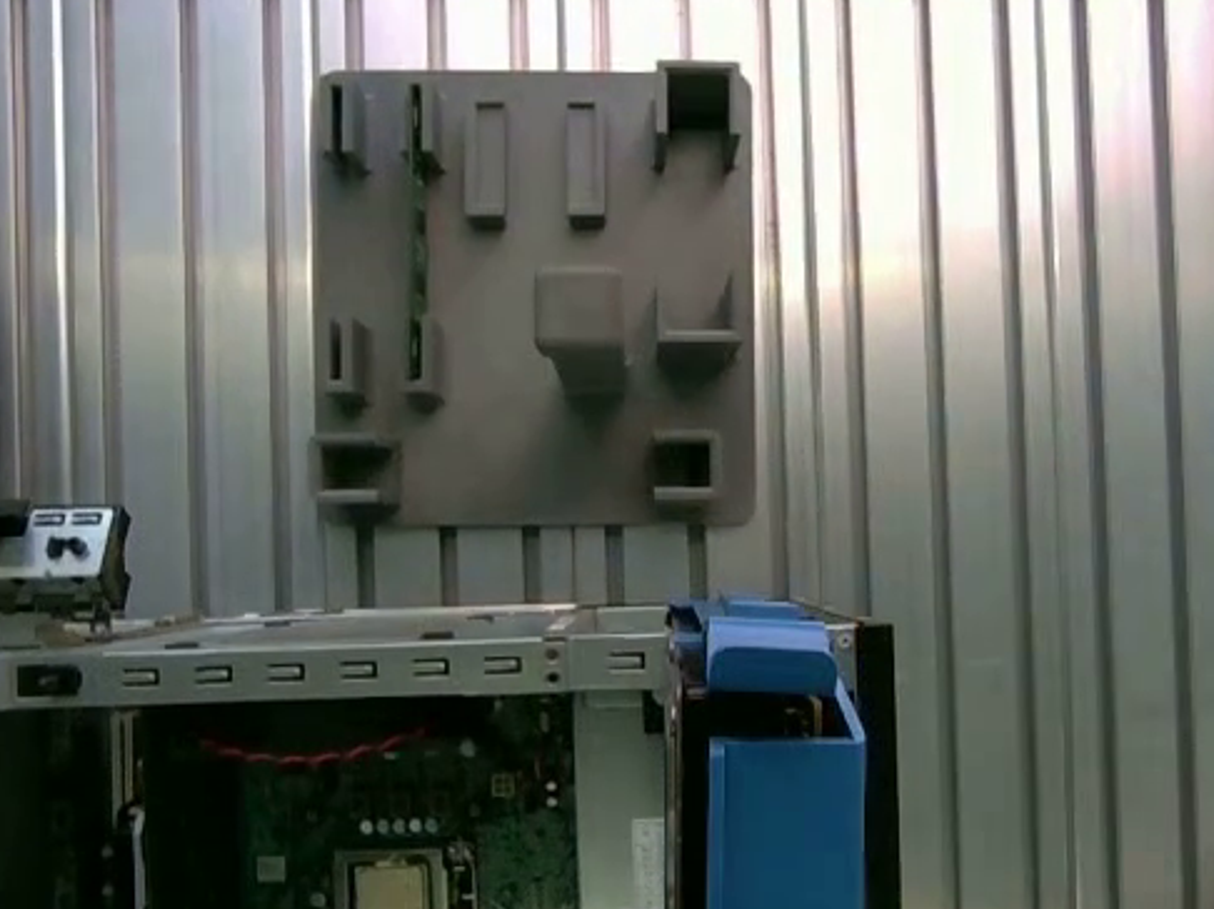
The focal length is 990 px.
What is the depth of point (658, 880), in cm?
31.8
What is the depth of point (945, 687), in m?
0.48
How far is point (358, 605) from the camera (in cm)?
46.7
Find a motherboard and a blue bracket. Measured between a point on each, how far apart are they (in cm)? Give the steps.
Motherboard: pixel (320, 875), depth ≈ 45.0 cm
Blue bracket: pixel (788, 795), depth ≈ 12.3 cm
Offset in the image plane ≈ 21.7 cm
Depth offset = 45.0 - 12.3 = 32.7 cm
Total distance = sqrt(offset in the image plane^2 + depth offset^2) = sqrt(21.7^2 + 32.7^2) = 39.2 cm
